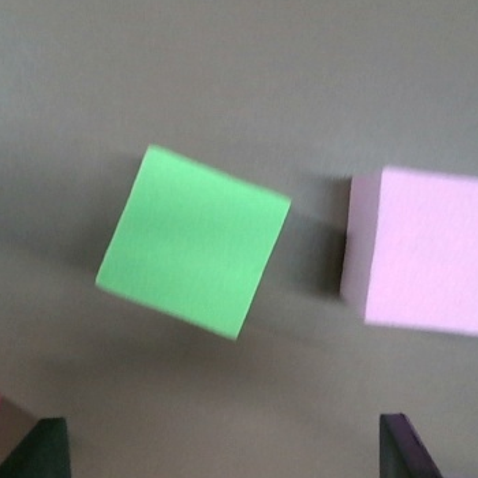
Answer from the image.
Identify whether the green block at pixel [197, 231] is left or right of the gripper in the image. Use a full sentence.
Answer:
To center on the green block at pixel [197, 231], the arm must translate left.
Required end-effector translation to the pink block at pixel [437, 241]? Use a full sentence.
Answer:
The hand-frame displacement from the fingertips to the pink block at pixel [437, 241] is 7.6 cm to the right, 5.2 cm up and 3.5 cm forward.
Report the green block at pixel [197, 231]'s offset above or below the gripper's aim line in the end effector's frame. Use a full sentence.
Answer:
In the wrist camera image, the vertical offset of the green block at pixel [197, 231] from the gripper's pointing line is 5.6 cm up.
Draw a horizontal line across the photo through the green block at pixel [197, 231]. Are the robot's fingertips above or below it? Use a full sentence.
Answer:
The robot's fingertips appear below the green block at pixel [197, 231] in the photo.
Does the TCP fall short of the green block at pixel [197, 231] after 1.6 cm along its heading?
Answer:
yes
